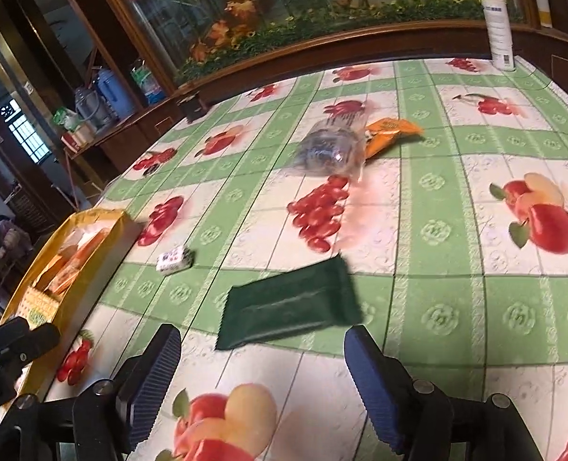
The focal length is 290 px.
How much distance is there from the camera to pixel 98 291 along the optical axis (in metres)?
0.28

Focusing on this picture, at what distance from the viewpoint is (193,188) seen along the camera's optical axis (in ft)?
1.22

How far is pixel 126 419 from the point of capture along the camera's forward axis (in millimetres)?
57

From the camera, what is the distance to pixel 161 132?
4.785 feet

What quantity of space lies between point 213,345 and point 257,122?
374 millimetres

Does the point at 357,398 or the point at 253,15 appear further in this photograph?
the point at 253,15

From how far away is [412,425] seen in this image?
6.0 cm

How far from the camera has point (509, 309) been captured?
12.9 cm

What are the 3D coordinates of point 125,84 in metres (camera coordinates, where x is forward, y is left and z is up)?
(1.348, 0.880, 0.864)

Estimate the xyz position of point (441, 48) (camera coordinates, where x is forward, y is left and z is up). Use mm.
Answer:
(870, -636, 729)

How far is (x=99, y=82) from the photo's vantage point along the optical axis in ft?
4.38

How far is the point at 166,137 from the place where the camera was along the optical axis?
0.62 metres

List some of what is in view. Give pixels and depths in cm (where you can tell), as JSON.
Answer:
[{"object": "dark green snack pack", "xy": [291, 301], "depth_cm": 18.4}, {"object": "orange packet", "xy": [387, 134], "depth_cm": 26.6}, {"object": "white spray bottle", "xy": [500, 25]}]

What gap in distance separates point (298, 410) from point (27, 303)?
336mm

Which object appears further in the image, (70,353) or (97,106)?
(97,106)

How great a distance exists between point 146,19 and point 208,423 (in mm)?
1708

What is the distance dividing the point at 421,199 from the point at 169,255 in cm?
22.4

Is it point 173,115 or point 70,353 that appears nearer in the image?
point 70,353
